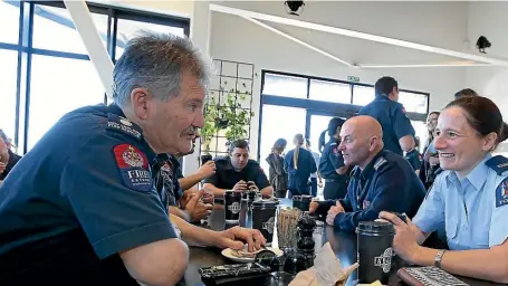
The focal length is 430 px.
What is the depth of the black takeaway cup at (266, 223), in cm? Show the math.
Opposite edges: (274, 199), (267, 243)
Real size ≈ 15.6 cm
Size in the image = √((274 − 267)² + (243 − 199)²) = 45 px
Distance from the camera = focal length × real size / size in the image = 430 × 15.6 / 45 = 149.1 cm
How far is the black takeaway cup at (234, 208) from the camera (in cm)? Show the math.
Opposite edges: (233, 190), (233, 225)
Real size ≈ 15.3 cm
Size in the image = 225 − 190 = 35 px
Distance from the camera = focal length × real size / size in the image = 430 × 15.3 / 35 = 188.0 cm
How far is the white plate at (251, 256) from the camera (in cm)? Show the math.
Opposite edges: (222, 255), (283, 254)
Real size ≈ 18.1 cm
Size in the image = √((283 − 222)² + (255 − 254)²) = 61 px
Distance from the camera = focal length × real size / size in the image = 430 × 18.1 / 61 = 127.6 cm
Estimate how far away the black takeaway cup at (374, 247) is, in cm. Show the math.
Opposite edges: (381, 219), (382, 283)
Real size ≈ 15.3 cm
Size in the image = √((382 − 381)² + (283 − 219)²) = 64 px
Distance from the camera = focal length × real size / size in the image = 430 × 15.3 / 64 = 102.8 cm
